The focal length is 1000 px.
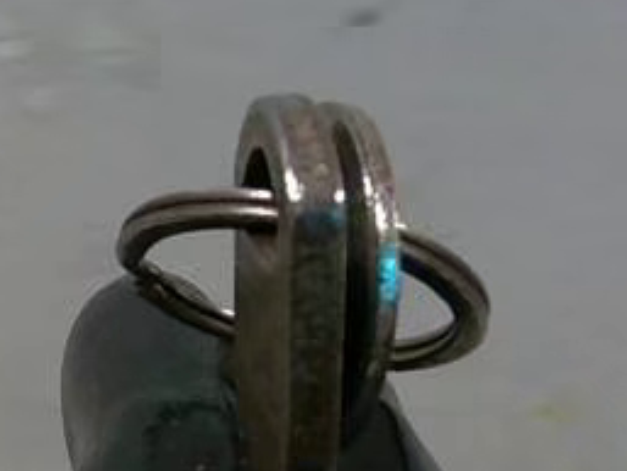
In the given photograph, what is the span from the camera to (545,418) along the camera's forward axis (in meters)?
0.489

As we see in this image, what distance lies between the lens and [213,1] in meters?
0.385

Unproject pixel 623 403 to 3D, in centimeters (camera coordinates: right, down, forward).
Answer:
(14.6, 8.2, 49.5)

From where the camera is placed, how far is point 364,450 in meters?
0.071

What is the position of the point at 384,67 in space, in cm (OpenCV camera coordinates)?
(2.7, -6.6, 40.8)

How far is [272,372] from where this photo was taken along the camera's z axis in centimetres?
6.7

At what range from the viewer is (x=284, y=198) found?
2.59 inches

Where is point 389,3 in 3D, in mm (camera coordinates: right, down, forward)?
(28, -89, 398)

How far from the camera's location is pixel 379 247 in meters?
0.066

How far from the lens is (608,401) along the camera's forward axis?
49.3 centimetres

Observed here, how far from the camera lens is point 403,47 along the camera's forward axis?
0.406 m

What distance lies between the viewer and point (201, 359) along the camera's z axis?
0.269ft

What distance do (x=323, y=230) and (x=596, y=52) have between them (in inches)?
14.98
